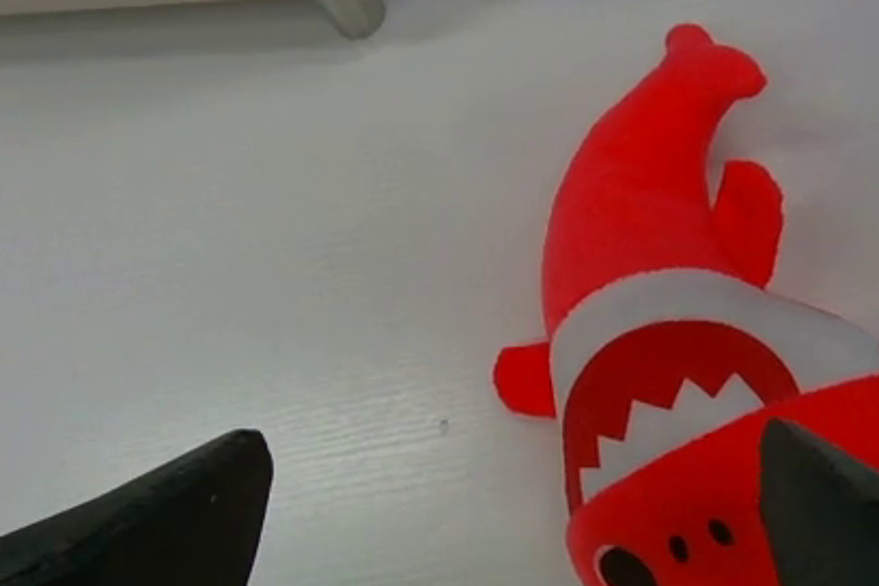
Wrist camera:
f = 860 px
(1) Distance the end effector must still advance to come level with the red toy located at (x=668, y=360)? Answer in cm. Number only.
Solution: 6.9
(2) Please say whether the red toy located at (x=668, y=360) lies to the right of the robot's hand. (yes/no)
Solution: Yes
